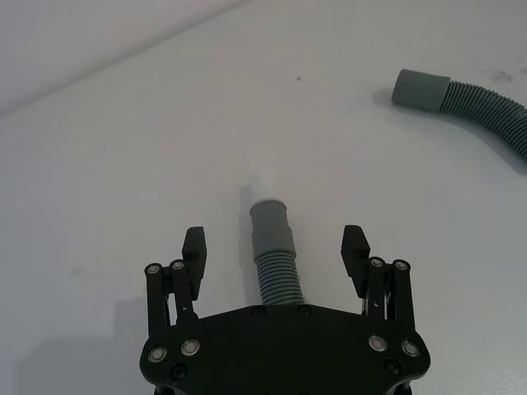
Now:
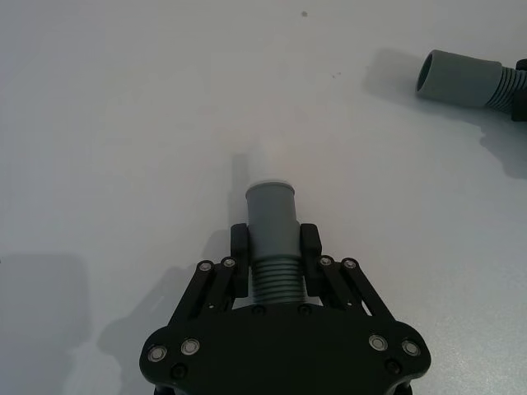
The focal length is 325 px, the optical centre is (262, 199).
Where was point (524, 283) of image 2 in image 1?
[488, 275]
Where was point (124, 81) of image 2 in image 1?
[167, 149]
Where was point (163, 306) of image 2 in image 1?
[196, 303]
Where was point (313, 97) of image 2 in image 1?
[305, 146]
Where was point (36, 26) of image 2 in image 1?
[108, 119]
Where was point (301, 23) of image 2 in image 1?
[295, 94]
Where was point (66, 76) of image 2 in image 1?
[127, 149]
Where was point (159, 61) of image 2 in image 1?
[190, 133]
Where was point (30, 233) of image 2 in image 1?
[104, 257]
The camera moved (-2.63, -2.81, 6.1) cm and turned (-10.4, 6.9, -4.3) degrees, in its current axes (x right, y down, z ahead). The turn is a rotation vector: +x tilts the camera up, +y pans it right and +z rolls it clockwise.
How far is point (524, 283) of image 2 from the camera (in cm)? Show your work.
Match in image 1: (488, 275)
Lens distortion: small
With the camera's turn undone = (488, 275) rotated by (10.4, -6.9, 4.3) degrees = (425, 225)
Shift in x = 425 - 524 = -99 px
Pixels from centre = 425 - 262 = 163 px
Depth = (focal length * move right - pixels from centre * move ahead) / shift = (325 * (-2.63) - 163 * 6.1) / (-99) = (-854.75 - 994.3) / (-99) = -1849.05 / (-99) = 18.7 cm
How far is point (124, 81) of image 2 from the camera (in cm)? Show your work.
Match in image 1: (167, 149)
Lens distortion: small
With the camera's turn undone = (167, 149) rotated by (10.4, -6.9, 4.3) degrees = (124, 73)
Shift in y = 73 - 81 = -8 px, too small to triangulate
Depth ~ 21.9 cm
